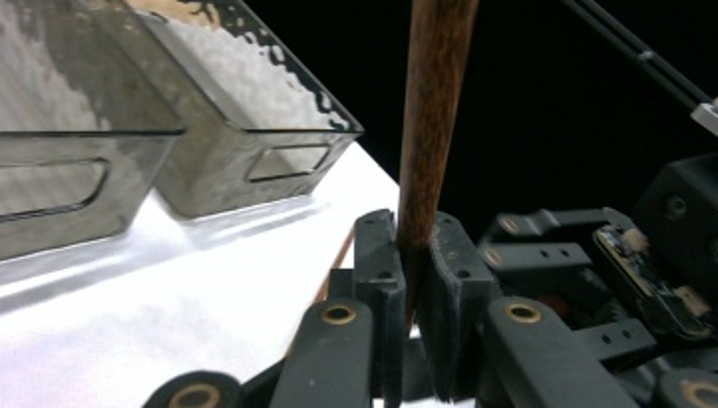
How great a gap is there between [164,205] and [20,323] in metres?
0.108

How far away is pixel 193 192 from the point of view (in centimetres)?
26.3

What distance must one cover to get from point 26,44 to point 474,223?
1.051 m

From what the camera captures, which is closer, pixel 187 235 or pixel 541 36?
pixel 187 235

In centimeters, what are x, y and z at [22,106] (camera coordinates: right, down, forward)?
(-19.9, -5.8, 25.9)

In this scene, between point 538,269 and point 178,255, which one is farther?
point 178,255

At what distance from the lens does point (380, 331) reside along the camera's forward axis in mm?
79

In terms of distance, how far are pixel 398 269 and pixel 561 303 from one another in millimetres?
122

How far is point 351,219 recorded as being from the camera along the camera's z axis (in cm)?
40.7

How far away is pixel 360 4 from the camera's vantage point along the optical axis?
3.789 feet

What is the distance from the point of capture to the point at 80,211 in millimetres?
199

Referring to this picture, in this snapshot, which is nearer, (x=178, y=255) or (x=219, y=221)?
(x=178, y=255)

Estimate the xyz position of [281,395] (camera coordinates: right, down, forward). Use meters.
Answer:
(-0.010, 0.024, 0.053)

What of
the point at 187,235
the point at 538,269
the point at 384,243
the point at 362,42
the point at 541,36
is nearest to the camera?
the point at 384,243

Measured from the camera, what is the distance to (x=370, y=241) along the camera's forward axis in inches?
3.73

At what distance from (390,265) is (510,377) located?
0.031 meters

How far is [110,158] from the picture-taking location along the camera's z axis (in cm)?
18.5

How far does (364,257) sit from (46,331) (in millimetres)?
168

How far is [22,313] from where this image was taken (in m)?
0.182

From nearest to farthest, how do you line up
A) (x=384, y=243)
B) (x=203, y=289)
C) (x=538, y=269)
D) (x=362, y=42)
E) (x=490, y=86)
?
(x=384, y=243)
(x=538, y=269)
(x=203, y=289)
(x=490, y=86)
(x=362, y=42)

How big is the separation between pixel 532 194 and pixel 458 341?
1.090 m

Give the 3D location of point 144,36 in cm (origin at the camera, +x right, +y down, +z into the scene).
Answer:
(-12.5, -9.7, 25.5)

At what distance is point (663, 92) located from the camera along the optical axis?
36.02 inches
